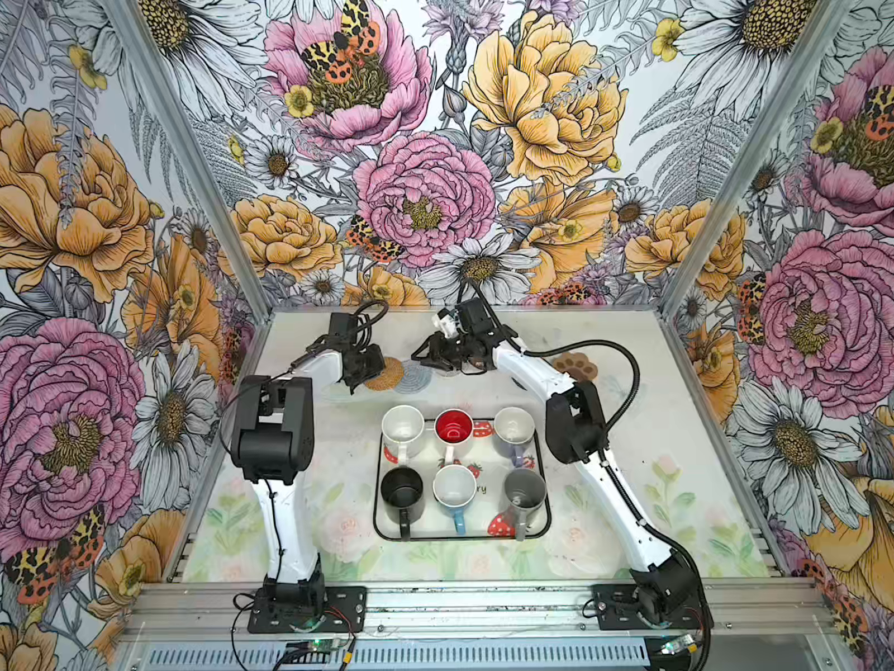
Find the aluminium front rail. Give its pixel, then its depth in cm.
(152, 612), 76.7 cm
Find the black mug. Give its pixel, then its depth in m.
(402, 491), 0.875 m
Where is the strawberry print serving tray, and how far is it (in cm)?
(480, 494), 89.2 cm
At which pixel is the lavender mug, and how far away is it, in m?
(517, 425), 0.934 m
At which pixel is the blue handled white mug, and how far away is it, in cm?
(454, 486), 85.9 cm
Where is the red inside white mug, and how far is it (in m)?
(453, 428), 0.965 m
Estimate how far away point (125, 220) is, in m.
0.749
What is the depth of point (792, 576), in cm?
83.1
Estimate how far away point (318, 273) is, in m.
1.203
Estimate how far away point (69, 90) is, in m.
0.638
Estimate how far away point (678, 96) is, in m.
0.863
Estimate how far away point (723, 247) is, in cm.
104.6
